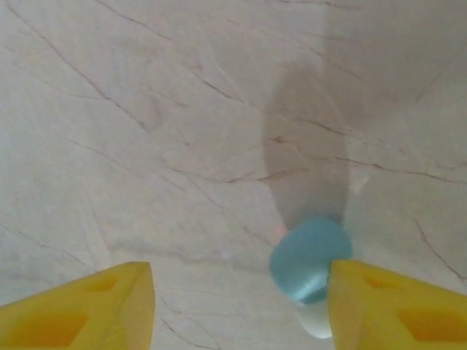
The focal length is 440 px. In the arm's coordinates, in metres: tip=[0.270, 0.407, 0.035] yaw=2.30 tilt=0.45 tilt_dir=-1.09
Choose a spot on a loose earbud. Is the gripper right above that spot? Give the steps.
Loose earbud: at (310, 259)
Spot straight below the gripper: (275, 229)
Gap right in the picture ≈ 0.011 m
Gap up in the picture ≈ -0.002 m
Picture right, in the arm's axes = (cos(yaw), sin(yaw)) = (cos(2.30), sin(2.30)) = (-0.666, 0.746)
Picture up, in the arm's axes = (-sin(yaw), cos(yaw)) = (-0.746, -0.666)
Move = gap right · picture right + gap up · picture up = 0.011 · (-0.666, 0.746) + (-0.002) · (-0.746, -0.666) = (-0.006, 0.010) m
Goal = tip + move = (0.270, 0.407) + (-0.006, 0.010) = (0.264, 0.417) m
Distance to move = √((-0.006)² + 0.010²) = 0.012 m
Lined up (within 0.02 m)? 0.012 < 0.02, so yes
